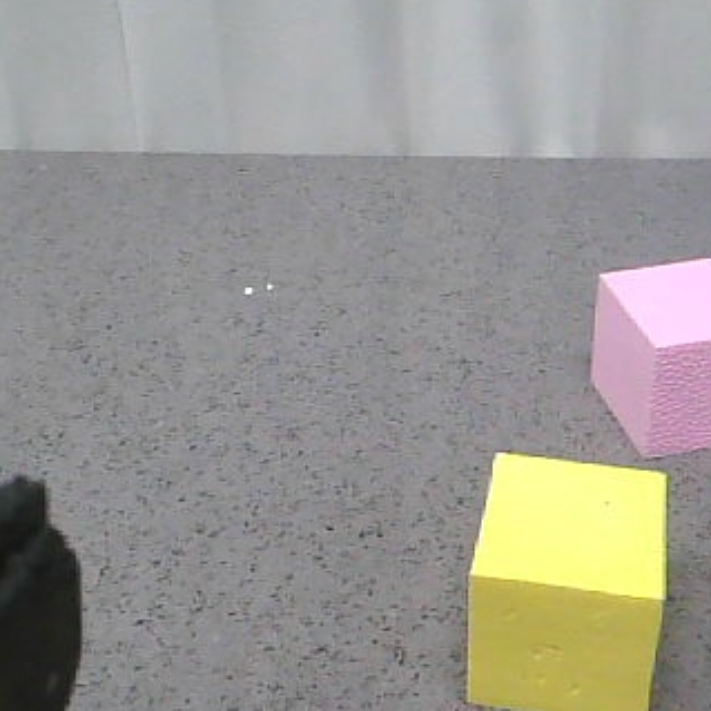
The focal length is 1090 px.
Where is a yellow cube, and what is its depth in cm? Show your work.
Location: (569, 567)
Endpoints: (472, 575), (662, 602)
Size in the image = sqrt((662 - 472)^2 + (602 - 575)^2) = 192 px
True size ≈ 5.8 cm
Depth = focal length * true size / size in the image = 1090 * 5.8 / 192 = 32.9 cm
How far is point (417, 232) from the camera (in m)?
0.657
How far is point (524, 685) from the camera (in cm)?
36.1
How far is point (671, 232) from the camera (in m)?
0.659
